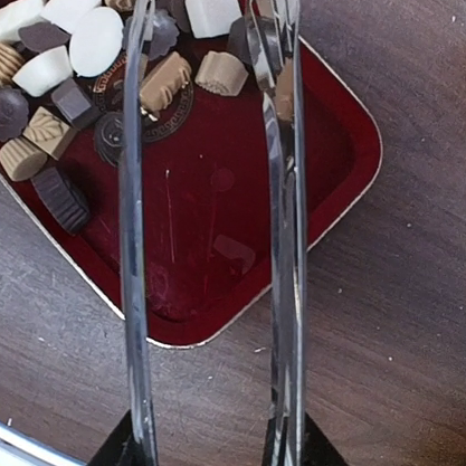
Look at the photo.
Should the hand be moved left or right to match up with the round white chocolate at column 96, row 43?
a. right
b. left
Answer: b.
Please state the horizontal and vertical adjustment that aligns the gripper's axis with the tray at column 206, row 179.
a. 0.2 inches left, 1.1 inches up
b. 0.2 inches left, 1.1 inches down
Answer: a.
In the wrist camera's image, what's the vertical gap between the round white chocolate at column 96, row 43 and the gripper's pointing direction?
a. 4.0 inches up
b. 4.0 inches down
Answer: a.
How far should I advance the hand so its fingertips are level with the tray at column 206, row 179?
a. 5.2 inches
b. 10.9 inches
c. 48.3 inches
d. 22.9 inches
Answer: a.
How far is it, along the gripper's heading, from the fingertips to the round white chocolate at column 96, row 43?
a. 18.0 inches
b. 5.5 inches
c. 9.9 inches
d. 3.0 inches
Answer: b.
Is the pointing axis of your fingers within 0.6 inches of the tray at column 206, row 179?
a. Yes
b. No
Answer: b.
